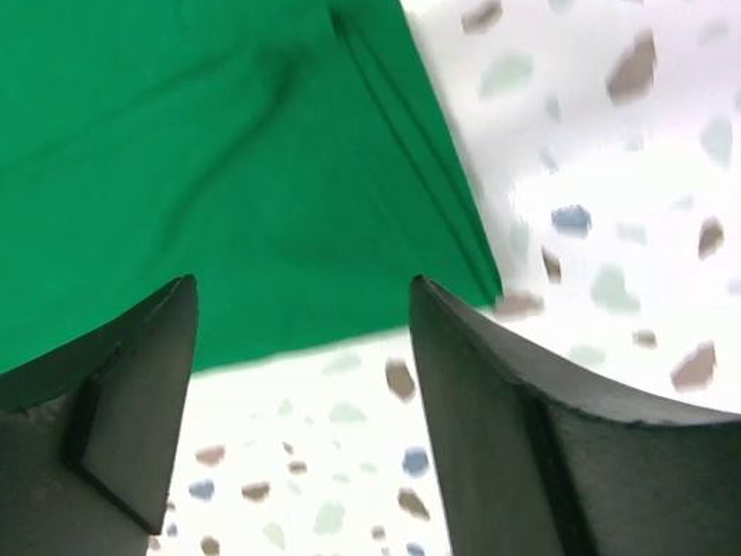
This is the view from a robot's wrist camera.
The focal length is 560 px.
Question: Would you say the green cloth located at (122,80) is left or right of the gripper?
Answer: left

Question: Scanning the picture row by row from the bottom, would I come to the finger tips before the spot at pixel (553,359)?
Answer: no

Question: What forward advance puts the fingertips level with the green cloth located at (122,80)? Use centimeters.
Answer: approximately 11.3 centimeters

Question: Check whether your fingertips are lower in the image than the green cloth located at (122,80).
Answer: yes

